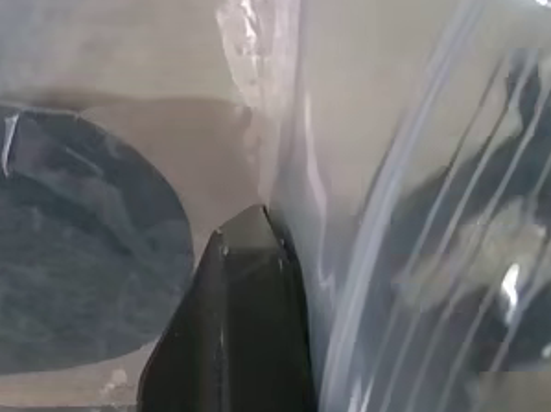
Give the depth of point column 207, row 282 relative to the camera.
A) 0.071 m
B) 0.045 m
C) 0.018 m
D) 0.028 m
A
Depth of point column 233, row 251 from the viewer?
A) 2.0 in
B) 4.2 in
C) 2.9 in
C
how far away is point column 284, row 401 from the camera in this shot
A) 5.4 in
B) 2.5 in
B
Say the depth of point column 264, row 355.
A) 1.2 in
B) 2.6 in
B
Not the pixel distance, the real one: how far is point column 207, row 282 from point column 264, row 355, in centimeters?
1.0 cm
